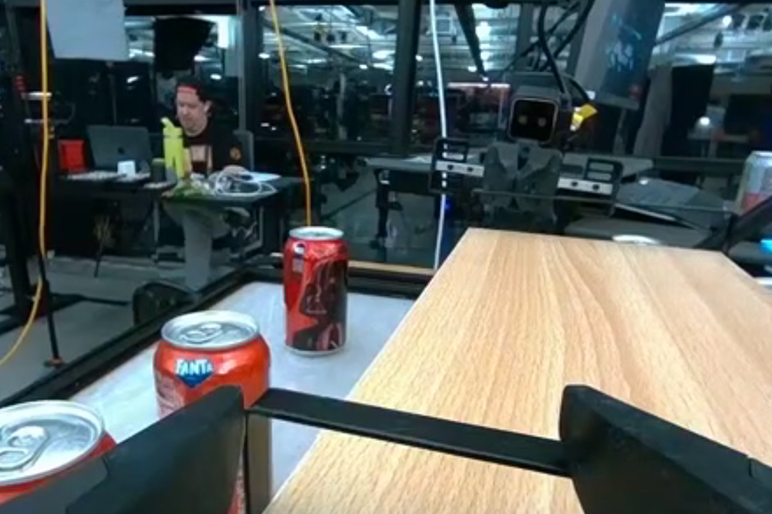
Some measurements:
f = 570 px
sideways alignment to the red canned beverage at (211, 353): left: 8.1 centimeters
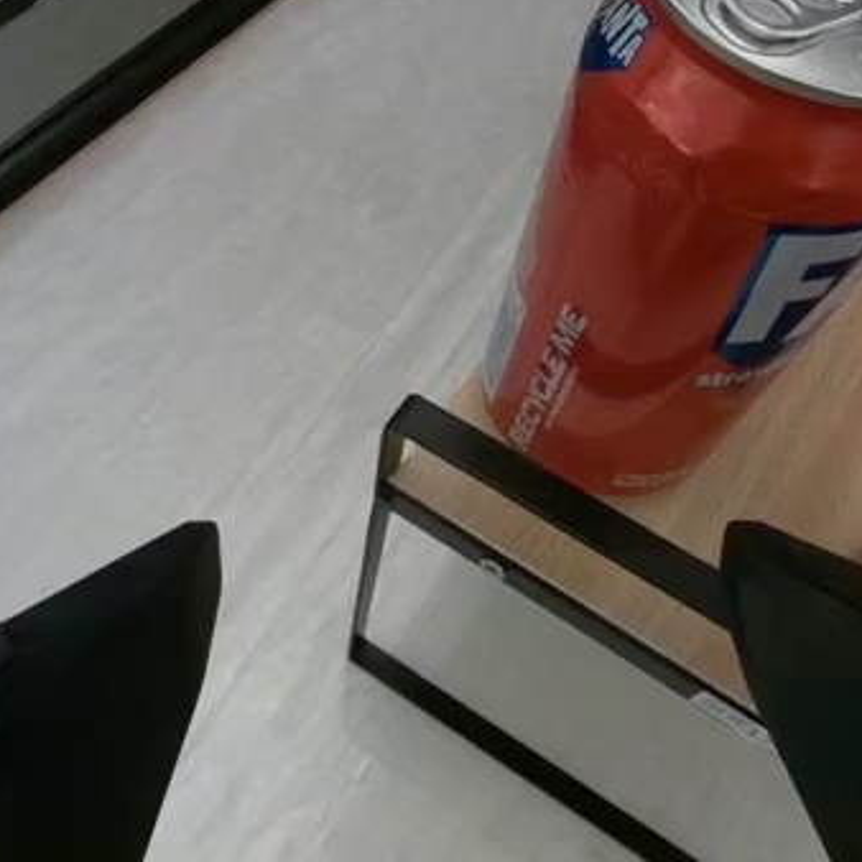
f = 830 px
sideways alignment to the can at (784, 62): right: 4.7 centimeters
